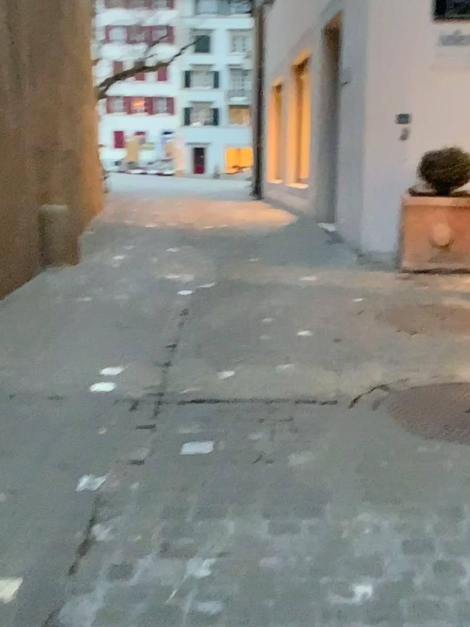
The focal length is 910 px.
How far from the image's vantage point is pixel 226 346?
171 inches

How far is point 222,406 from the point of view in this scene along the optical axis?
139 inches

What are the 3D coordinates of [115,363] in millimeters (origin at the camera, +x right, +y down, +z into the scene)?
(-535, 225, 4088)

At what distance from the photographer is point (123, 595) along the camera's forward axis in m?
2.23

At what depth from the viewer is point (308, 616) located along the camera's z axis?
211 centimetres

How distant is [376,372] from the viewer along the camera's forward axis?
392cm

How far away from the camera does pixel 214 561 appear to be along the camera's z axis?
2380 millimetres

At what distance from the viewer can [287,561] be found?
2.36 metres

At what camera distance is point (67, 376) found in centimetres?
386

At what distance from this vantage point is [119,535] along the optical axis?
253cm
